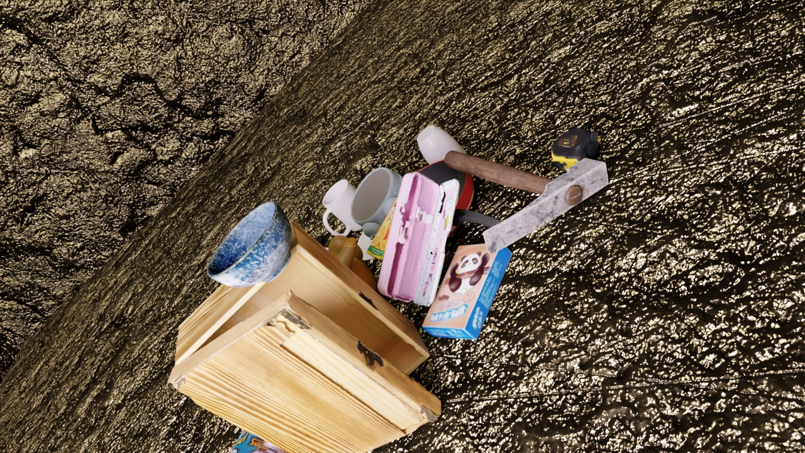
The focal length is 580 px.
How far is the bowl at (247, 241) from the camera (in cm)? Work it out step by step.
Edges: (213, 279), (282, 210)
True size ≈ 11.6 cm
Apparent size = √((282 - 213)² + (279 - 210)²) = 98 px
Depth = focal length × true size / apparent size = 580 × 11.6 / 98 = 68.7 cm
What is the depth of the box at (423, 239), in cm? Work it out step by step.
Edges: (431, 179), (403, 302)
True size ≈ 19.5 cm
Apparent size = √((431 - 403)² + (302 - 179)²) = 126 px
Depth = focal length × true size / apparent size = 580 × 19.5 / 126 = 89.8 cm
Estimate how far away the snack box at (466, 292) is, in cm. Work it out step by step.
Edges: (483, 244), (443, 337)
True size ≈ 15.0 cm
Apparent size = √((483 - 443)² + (337 - 244)²) = 101 px
Depth = focal length × true size / apparent size = 580 × 15.0 / 101 = 86.1 cm
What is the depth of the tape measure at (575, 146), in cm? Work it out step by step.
Edges: (551, 149), (598, 149)
True size ≈ 7.4 cm
Apparent size = 598 - 551 = 47 px
Depth = focal length × true size / apparent size = 580 × 7.4 / 47 = 91.3 cm
